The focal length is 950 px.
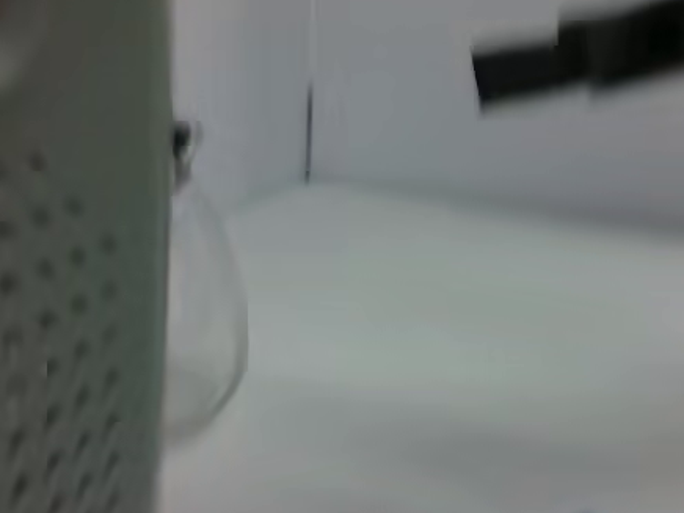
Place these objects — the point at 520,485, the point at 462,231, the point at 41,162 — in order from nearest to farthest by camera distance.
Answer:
the point at 41,162
the point at 520,485
the point at 462,231

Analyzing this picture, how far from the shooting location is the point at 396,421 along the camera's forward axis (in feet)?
1.34

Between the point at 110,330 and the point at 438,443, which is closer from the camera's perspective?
the point at 110,330

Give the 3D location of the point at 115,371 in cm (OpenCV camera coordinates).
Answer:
(-5.1, 2.6, 21.6)

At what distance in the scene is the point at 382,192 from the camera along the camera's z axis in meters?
0.81

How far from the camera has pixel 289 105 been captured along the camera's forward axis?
79.4cm

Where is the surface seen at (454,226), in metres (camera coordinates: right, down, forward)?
(0.083, -0.022, 0.712)

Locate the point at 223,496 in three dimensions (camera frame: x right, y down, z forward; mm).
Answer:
(-43, 87, 344)

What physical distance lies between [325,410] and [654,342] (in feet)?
0.65

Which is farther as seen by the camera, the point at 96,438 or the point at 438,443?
the point at 438,443

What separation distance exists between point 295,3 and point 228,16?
3.93 inches

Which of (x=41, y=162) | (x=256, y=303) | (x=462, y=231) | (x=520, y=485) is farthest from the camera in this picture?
(x=462, y=231)

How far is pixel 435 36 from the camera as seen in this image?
0.77 meters

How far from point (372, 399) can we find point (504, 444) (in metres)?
0.07

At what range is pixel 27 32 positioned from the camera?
162 millimetres

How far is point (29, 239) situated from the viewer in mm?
181

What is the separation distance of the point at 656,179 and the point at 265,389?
0.43 metres

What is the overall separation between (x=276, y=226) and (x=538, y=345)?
25.4cm

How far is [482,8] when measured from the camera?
74.6cm

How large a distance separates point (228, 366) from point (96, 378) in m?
0.20

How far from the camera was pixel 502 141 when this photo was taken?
770 mm

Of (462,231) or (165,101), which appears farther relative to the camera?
(462,231)

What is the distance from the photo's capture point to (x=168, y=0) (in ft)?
0.72
